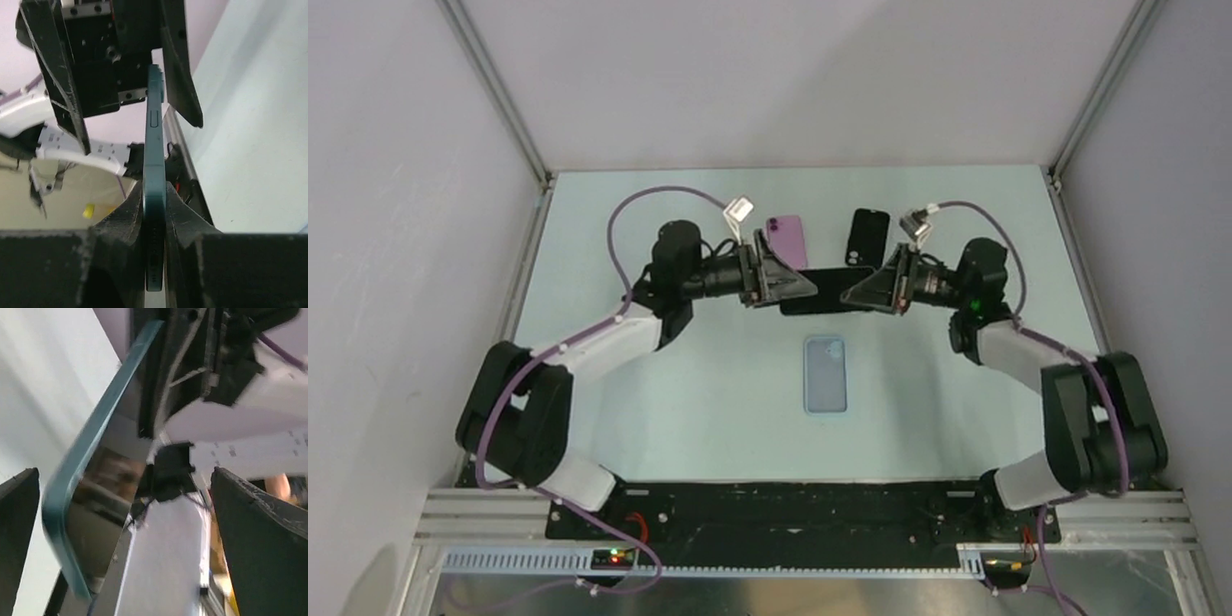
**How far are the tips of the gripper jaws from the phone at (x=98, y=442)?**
38 millimeters

